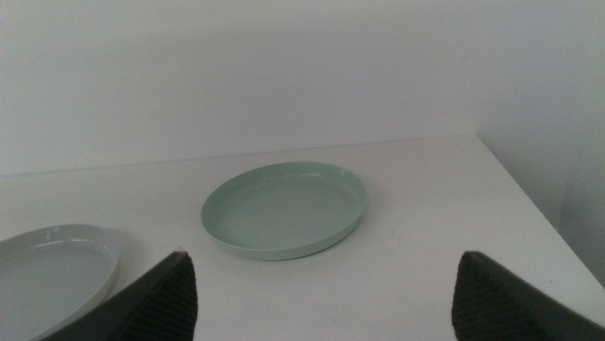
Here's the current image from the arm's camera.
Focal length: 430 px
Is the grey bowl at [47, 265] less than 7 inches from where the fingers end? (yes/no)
No
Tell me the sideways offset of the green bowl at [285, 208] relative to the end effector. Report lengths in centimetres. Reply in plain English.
The lateral offset of the green bowl at [285, 208] from the gripper fingertips is 2.6 centimetres left.
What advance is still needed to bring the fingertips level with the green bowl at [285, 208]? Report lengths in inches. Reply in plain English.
The forward offset of the green bowl at [285, 208] from the gripper's fingertips along the gripper's axis is 13.5 inches.
